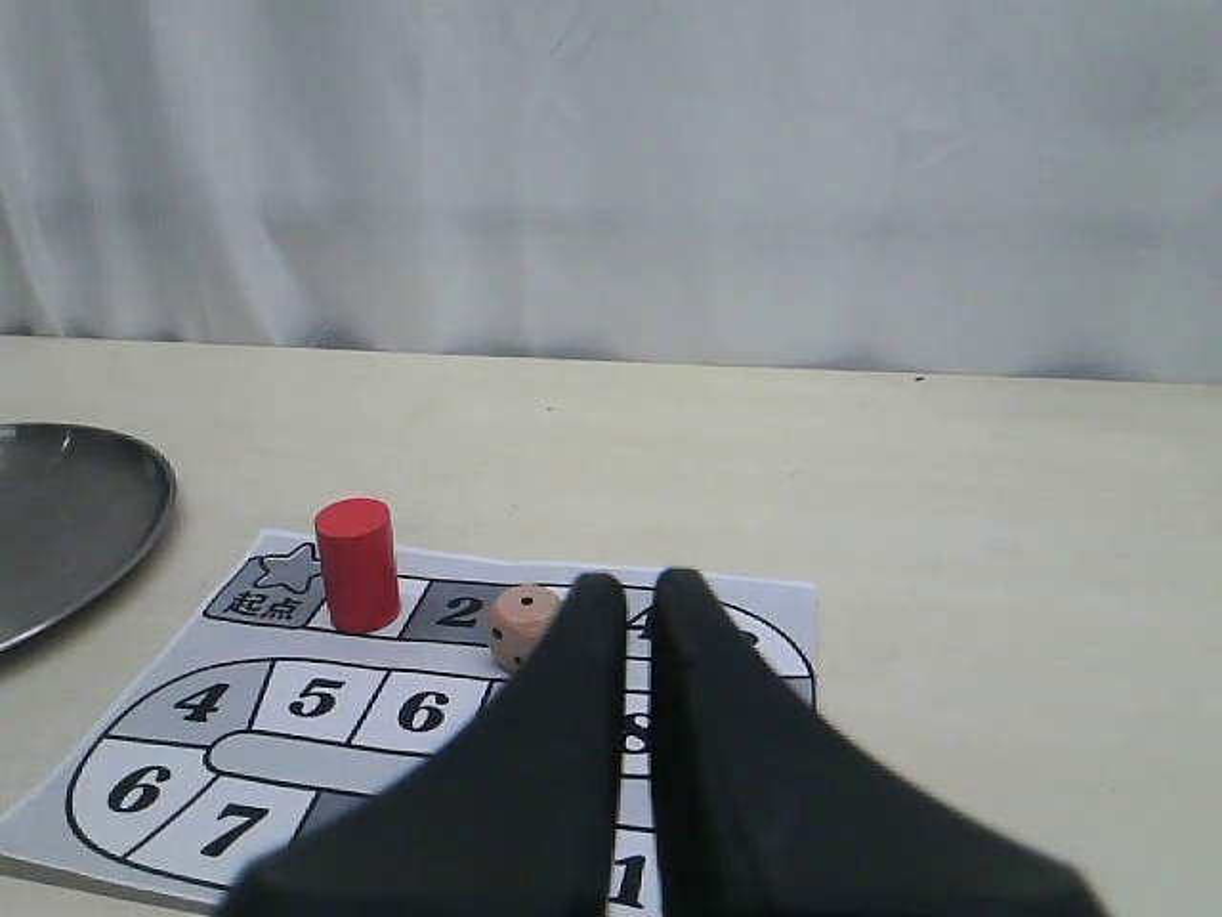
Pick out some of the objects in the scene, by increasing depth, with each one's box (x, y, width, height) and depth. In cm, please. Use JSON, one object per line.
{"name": "numbered puzzle mat", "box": [0, 531, 815, 384], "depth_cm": 39.5}
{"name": "light brown wooden object", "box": [489, 585, 72, 87], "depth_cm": 41.2}
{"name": "red cylinder", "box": [315, 497, 86, 135], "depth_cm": 43.0}
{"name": "dark metal pan", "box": [0, 424, 176, 229], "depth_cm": 54.3}

